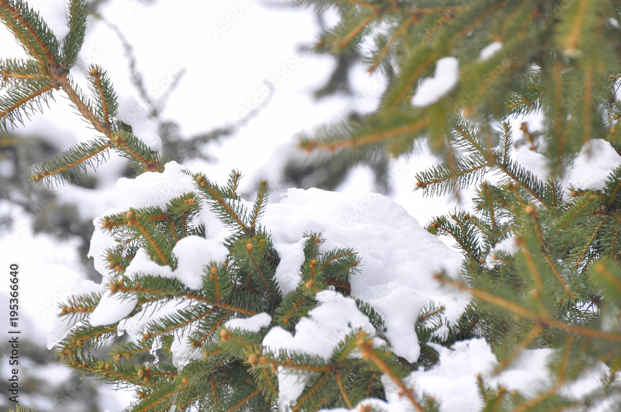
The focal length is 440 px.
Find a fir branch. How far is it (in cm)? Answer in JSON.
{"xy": [72, 162], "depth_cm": 45.9}
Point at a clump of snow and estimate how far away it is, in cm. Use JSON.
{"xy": [377, 252], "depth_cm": 47.2}
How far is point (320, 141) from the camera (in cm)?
22.5
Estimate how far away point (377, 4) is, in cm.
29.5
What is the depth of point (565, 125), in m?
0.287
